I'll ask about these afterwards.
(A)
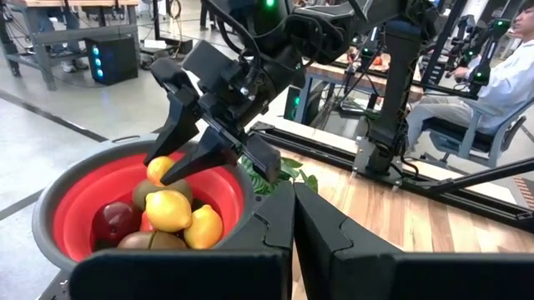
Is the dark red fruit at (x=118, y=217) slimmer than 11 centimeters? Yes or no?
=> Yes
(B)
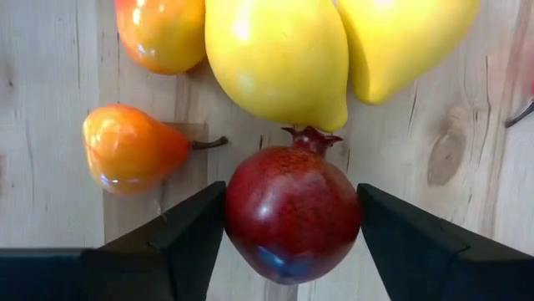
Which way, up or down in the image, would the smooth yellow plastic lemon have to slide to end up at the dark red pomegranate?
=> Down
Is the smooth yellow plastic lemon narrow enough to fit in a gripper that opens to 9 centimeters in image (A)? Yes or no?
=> Yes
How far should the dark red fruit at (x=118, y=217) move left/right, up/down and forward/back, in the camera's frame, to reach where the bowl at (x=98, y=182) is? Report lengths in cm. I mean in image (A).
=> 3.5 centimeters left; 3.4 centimeters up; 2.3 centimeters forward
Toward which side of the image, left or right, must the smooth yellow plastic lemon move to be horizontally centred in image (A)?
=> Right
